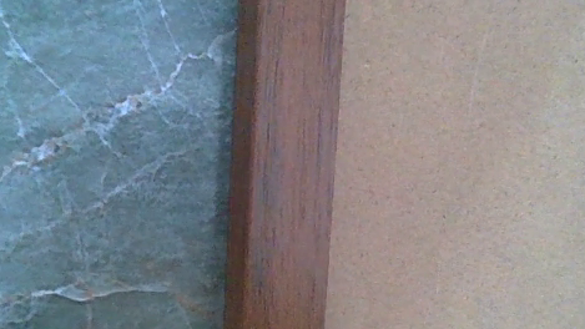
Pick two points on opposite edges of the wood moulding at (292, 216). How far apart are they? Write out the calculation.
Actual size ≈ 1.8 cm
Endpoints: (229, 213), (330, 218)
Apparent size = √((330 - 229)² + (218 - 213)²) = 101 px
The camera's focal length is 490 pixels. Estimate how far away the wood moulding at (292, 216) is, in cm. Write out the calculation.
Depth = focal length · actual size / apparent size = 490 · 1.8 / 101 = 8.7 cm
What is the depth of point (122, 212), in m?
0.089
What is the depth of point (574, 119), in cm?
11.6
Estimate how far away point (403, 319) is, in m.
0.108
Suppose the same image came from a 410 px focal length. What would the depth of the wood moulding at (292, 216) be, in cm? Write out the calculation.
Depth = focal length · actual size / apparent size = 410 · 1.8 / 101 = 7.3 cm
